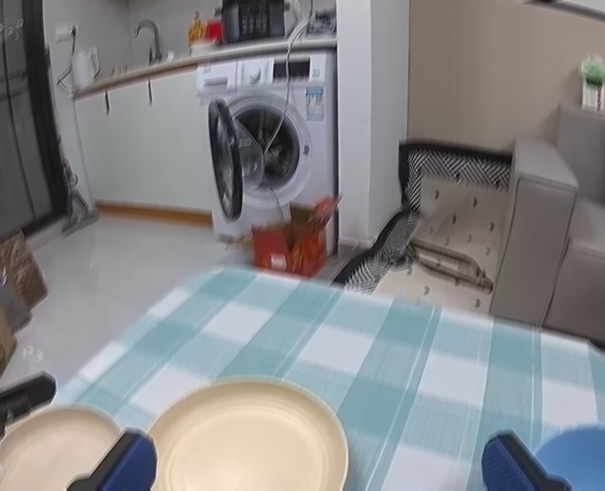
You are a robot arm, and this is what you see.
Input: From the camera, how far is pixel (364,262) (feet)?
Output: 5.2
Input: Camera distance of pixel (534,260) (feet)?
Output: 3.4
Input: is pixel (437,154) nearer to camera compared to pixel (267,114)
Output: no
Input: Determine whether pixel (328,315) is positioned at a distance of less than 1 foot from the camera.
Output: no
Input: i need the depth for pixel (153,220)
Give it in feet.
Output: 7.4
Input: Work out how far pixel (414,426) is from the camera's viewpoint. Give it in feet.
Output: 1.2
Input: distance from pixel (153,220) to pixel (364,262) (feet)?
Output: 4.4
